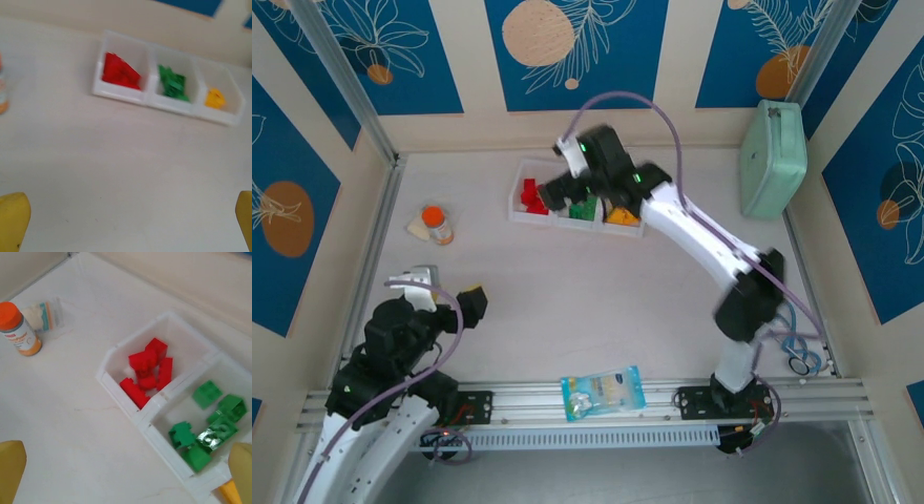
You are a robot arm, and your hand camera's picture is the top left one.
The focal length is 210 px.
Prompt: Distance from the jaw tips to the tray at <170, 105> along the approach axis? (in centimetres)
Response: 36.6cm in the pointing direction.

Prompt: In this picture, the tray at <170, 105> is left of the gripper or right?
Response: The answer is right.

